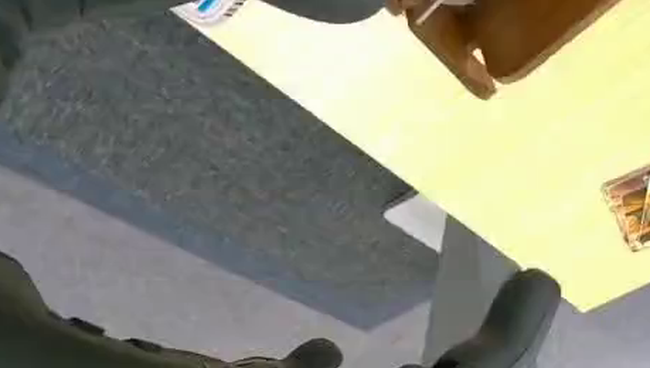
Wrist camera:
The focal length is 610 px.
In this picture, how far from the camera is the spot at pixel column 169, row 68?
=> 1.31 m.
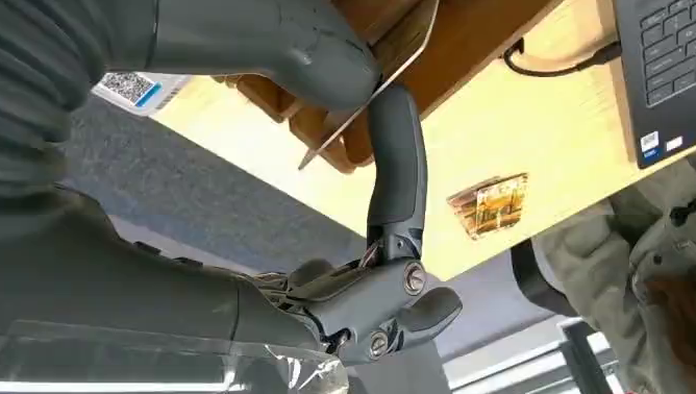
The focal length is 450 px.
In this picture, how far from the camera is the spot at pixel column 611, row 113?
=> 0.39 m.
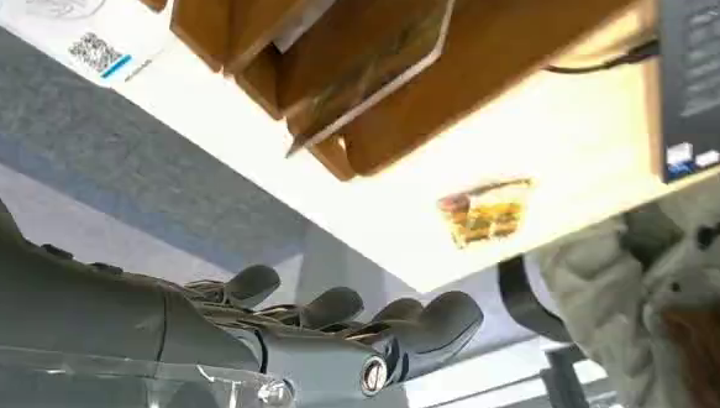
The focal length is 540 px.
In this picture, how far from the camera is the spot at pixel column 629, row 80?
=> 0.38 m.
